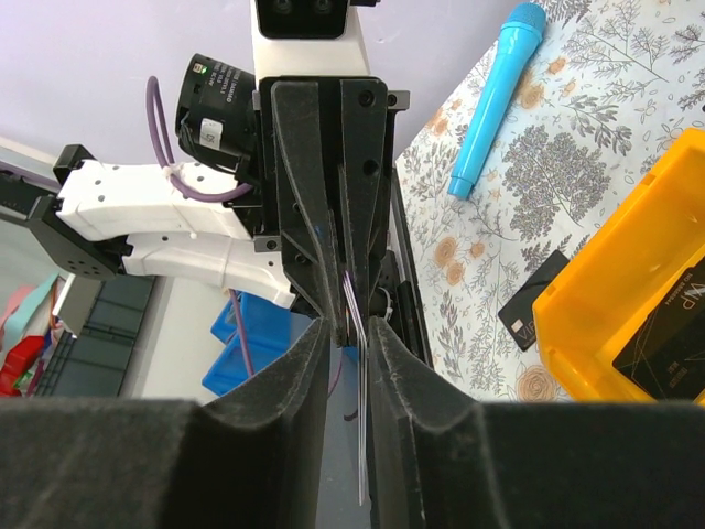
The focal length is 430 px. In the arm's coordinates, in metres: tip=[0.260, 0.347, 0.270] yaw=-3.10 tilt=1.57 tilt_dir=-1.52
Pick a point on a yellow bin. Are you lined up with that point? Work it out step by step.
Yellow bin: pixel (593, 308)
Going straight down, the gripper lands at: (700, 453)
Gap right in the image ≈ -0.006 m
Gap up in the image ≈ 0.093 m
Image right, in the arm's axes = (cos(yaw), sin(yaw)) = (cos(-3.10), sin(-3.10)) = (-0.999, -0.042)
Image up, in the arm's axes = (-sin(yaw), cos(yaw)) = (0.042, -0.999)
Move = gap right × image right + gap up × image up = -0.006 × (-0.999, -0.042) + 0.093 × (0.042, -0.999) = (0.010, -0.093) m
New position = tip + move = (0.260, 0.347) + (0.010, -0.093) = (0.270, 0.254) m
Length of the move = √(0.010² + (-0.093)²) = 0.094 m
Lined up (within 0.02 m)? 0.094 ≥ 0.02, so no
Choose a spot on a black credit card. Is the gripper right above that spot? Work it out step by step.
Black credit card: pixel (514, 314)
Going straight down, the gripper lands at: (700, 453)
Gap right in the image ≈ -0.093 m
Gap up in the image ≈ 0.151 m
Image right, in the arm's axes = (cos(yaw), sin(yaw)) = (cos(-3.10), sin(-3.10)) = (-0.999, -0.042)
Image up, in the arm's axes = (-sin(yaw), cos(yaw)) = (0.042, -0.999)
Move = gap right × image right + gap up × image up = -0.093 × (-0.999, -0.042) + 0.151 × (0.042, -0.999) = (0.099, -0.147) m
New position = tip + move = (0.260, 0.347) + (0.099, -0.147) = (0.359, 0.200) m
Length of the move = √(0.099² + (-0.147)²) = 0.177 m
Lined up (within 0.02 m)? 0.177 ≥ 0.02, so no
